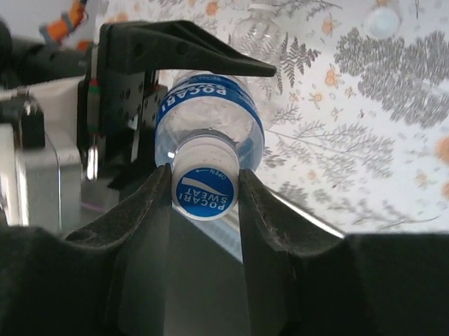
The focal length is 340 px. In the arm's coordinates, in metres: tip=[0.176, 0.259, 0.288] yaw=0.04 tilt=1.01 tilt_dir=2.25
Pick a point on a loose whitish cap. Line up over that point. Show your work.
Loose whitish cap: pixel (381, 21)
Where the gripper would land: (206, 172)
Gap right in the image ≈ -0.016 m (measured in the arm's xy plane; from this camera angle, the point appears right of the landing spot)
Gap up in the image ≈ 0.106 m
Image right, in the arm's axes = (cos(yaw), sin(yaw)) = (cos(0.04), sin(0.04)) = (0.999, 0.040)
Image up, in the arm's axes = (-sin(yaw), cos(yaw)) = (-0.040, 0.999)
Move = gap right * image right + gap up * image up = -0.016 * (0.999, 0.040) + 0.106 * (-0.040, 0.999) = (-0.020, 0.105) m
Goal = tip + move = (0.176, 0.259) + (-0.020, 0.105) = (0.156, 0.364) m
Distance to move = sqrt((-0.020)^2 + 0.105^2) = 0.107 m
Already lined up (within 0.02 m)? 0.107 >= 0.02, so no
